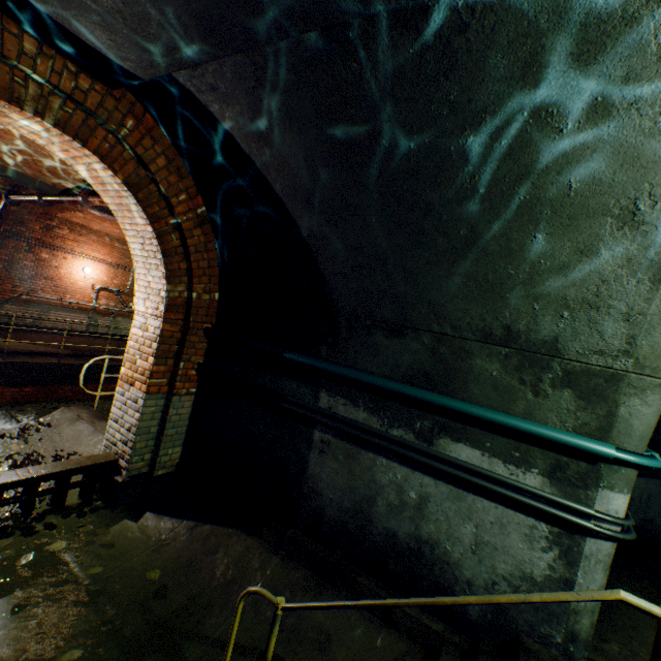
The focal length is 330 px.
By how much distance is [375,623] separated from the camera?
10.0 ft

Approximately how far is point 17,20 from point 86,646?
4976mm

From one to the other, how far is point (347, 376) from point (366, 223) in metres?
1.55

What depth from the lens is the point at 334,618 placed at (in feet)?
10.2

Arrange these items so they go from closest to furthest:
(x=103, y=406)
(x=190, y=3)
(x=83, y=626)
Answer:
(x=190, y=3)
(x=83, y=626)
(x=103, y=406)

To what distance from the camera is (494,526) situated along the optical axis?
112 inches

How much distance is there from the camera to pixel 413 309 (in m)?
3.23

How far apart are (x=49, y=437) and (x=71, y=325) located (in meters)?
8.36

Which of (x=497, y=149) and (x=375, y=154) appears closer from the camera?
(x=497, y=149)

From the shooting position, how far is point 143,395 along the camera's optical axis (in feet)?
14.0

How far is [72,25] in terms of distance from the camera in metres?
2.41

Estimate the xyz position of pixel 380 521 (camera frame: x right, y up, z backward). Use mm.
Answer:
(503, -1912, -3316)

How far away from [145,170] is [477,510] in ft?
15.7

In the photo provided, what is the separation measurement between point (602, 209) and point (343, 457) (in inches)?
121

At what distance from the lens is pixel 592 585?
2512 millimetres

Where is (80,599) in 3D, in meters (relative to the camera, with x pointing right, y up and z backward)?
(-2.36, -2.54, -3.12)

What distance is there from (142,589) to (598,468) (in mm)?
4213

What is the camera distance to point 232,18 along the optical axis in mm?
2029

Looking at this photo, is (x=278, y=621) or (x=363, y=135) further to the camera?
(x=363, y=135)

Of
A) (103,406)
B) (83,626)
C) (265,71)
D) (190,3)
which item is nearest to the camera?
(190,3)

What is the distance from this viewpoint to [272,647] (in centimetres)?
215

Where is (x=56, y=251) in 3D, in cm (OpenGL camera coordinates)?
(-928, 267, -1118)
